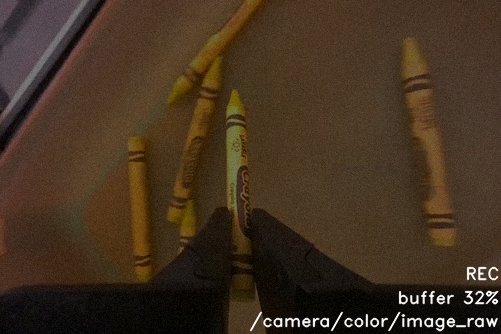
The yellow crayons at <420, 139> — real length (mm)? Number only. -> 95
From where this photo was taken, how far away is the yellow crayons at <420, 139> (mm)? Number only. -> 133
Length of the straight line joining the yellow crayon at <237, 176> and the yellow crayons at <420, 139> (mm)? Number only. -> 90
